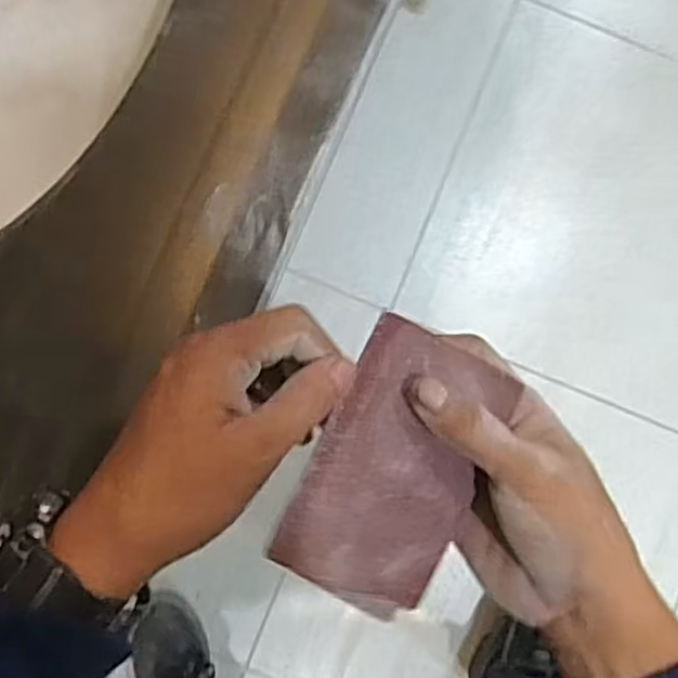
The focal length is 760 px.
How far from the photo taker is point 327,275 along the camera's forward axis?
1.26 metres

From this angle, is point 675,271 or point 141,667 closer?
point 141,667

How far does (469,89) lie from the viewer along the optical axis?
4.297 ft

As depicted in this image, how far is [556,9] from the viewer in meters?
1.32

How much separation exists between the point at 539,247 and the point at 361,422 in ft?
3.39

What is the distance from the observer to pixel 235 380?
0.32 meters

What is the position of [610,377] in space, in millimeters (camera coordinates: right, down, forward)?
(456, 65, 1285)

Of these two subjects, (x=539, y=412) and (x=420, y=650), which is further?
(x=420, y=650)

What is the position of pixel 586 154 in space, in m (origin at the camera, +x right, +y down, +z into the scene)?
(0.429, -0.321, 1.323)

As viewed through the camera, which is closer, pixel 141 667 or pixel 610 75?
pixel 141 667

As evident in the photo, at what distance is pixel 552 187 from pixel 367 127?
0.34m

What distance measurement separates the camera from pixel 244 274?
437 mm

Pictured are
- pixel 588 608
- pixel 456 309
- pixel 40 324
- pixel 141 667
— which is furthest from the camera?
pixel 456 309

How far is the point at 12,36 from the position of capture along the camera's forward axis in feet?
2.02

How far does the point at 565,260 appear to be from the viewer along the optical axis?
130.3 cm

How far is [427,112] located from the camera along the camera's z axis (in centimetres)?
129.3

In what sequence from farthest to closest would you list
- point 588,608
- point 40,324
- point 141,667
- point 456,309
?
point 456,309, point 141,667, point 40,324, point 588,608

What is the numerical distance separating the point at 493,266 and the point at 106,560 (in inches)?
42.76

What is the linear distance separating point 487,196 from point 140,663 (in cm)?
93.2

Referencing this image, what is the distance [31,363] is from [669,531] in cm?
116.4

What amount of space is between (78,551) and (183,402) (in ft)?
0.23

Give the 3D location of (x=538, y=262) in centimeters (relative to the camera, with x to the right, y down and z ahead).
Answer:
(34.0, -13.0, 129.9)

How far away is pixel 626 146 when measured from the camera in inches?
52.35
